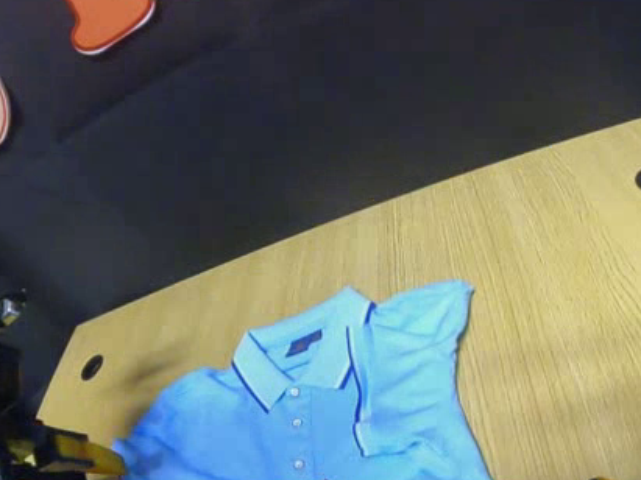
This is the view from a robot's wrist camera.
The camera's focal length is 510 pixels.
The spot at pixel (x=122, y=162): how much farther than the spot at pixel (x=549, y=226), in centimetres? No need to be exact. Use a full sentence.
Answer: The spot at pixel (x=122, y=162) sits deeper in the scene than the spot at pixel (x=549, y=226), by 15 cm.
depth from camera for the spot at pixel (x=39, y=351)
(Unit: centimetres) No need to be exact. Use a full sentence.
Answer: In this image, the depth of the spot at pixel (x=39, y=351) is roughly 79 cm.
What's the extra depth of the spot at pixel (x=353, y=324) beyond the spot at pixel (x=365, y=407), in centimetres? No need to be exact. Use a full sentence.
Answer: The front-to-back separation from the spot at pixel (x=365, y=407) back to the spot at pixel (x=353, y=324) is 9 cm.
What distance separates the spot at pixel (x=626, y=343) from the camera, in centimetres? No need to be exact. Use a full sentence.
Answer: The camera sees the spot at pixel (x=626, y=343) at a depth of 30 cm.
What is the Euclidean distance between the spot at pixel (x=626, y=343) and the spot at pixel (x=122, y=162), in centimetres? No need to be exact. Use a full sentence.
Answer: As the crow flies, the spot at pixel (x=626, y=343) to the spot at pixel (x=122, y=162) is 60 cm.
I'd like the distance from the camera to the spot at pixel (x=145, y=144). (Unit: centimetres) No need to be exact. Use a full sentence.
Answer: Measured from the camera, the spot at pixel (x=145, y=144) is 58 cm away.
